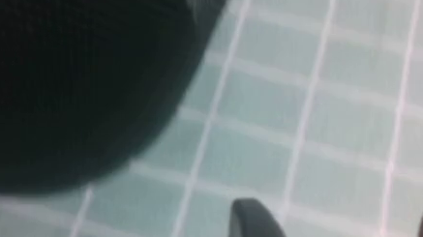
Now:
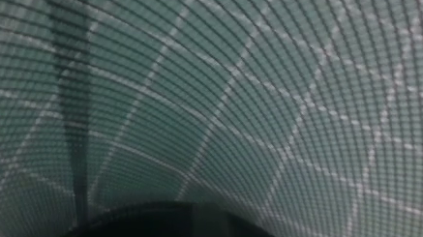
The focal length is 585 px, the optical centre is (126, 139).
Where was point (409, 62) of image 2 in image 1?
out of view
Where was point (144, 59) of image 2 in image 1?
out of view
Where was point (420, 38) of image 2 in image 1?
out of view
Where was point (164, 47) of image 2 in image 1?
out of view
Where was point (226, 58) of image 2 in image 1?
out of view
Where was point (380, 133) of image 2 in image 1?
out of view
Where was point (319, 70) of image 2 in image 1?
out of view
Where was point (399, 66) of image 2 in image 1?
out of view
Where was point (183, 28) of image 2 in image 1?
out of view
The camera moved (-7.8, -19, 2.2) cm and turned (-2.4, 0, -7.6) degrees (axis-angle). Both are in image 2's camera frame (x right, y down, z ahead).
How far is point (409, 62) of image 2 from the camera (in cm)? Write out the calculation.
Same point in image 1: out of view, so can't triangulate
Depth by eye: about 39.2 cm
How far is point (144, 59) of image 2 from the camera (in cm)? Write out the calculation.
Same point in image 1: out of view, so can't triangulate
Depth by eye: about 38.2 cm
